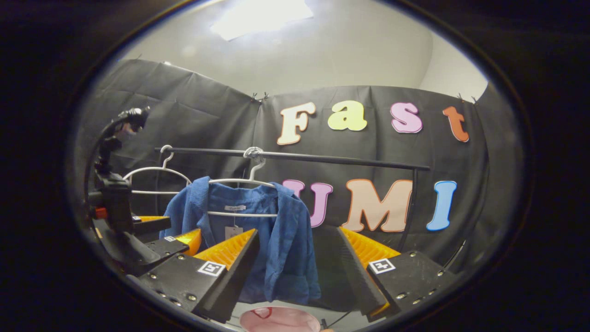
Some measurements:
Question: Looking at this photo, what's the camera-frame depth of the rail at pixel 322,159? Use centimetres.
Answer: I'd say 36.0 centimetres.

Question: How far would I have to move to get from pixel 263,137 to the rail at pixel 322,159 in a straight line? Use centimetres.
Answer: Best guess: 86.2 centimetres.

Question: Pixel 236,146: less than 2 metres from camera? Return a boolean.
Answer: true

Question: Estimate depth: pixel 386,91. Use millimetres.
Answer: The camera is 749 millimetres from pixel 386,91.

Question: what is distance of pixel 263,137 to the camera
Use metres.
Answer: Its depth is about 1.115 metres.

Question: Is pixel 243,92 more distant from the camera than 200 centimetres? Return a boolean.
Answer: false

